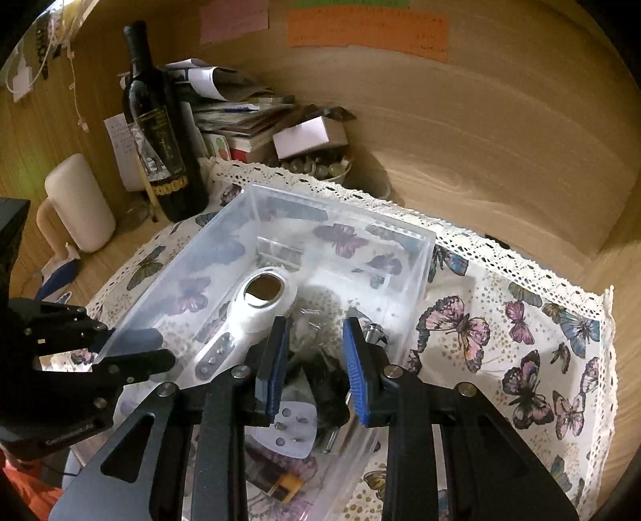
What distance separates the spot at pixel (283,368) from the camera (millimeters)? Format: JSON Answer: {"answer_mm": 88}
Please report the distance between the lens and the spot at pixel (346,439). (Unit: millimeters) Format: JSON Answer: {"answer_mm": 139}
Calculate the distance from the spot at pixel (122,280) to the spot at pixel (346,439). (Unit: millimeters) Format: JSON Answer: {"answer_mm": 284}
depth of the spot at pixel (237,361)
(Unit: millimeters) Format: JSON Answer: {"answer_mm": 159}
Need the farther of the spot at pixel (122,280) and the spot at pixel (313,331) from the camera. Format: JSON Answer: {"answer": "spot at pixel (122,280)"}
